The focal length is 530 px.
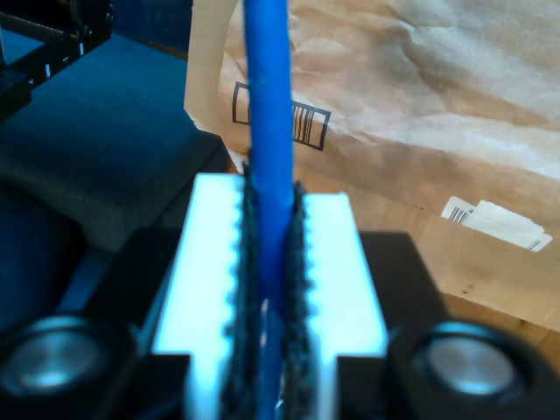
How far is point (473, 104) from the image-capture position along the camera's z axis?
36.9cm

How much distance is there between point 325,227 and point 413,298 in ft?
0.07

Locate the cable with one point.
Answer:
(267, 131)

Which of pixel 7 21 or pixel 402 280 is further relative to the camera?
pixel 7 21

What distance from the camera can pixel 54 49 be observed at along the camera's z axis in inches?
18.58

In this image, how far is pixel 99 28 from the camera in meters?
0.49

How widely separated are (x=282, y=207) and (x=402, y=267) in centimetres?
2.8

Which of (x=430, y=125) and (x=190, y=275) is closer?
(x=190, y=275)

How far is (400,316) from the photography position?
77 mm

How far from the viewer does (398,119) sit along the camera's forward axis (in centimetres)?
38.9

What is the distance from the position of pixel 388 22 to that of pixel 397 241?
0.30m

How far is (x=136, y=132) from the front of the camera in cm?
105.6

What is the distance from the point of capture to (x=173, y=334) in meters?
0.07

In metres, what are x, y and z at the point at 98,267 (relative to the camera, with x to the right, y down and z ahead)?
(-0.357, 0.113, 1.020)

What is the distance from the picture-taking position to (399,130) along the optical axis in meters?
0.39

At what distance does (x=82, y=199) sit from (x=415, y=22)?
0.76 meters

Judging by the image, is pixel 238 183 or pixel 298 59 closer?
pixel 238 183

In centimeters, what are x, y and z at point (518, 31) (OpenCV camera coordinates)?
(14.6, -11.1, 33.7)
